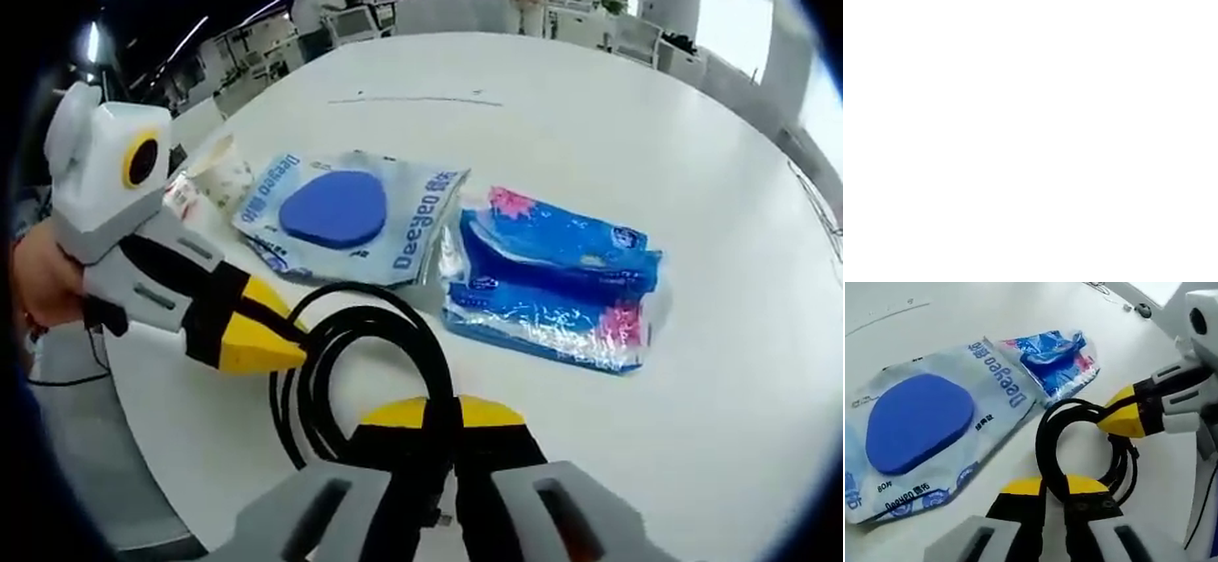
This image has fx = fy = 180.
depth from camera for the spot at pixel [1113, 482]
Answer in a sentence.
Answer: The distance between the lens and the spot at pixel [1113, 482] is 15.4cm.
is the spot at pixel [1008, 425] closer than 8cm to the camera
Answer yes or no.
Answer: no
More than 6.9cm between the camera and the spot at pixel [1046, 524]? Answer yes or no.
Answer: yes
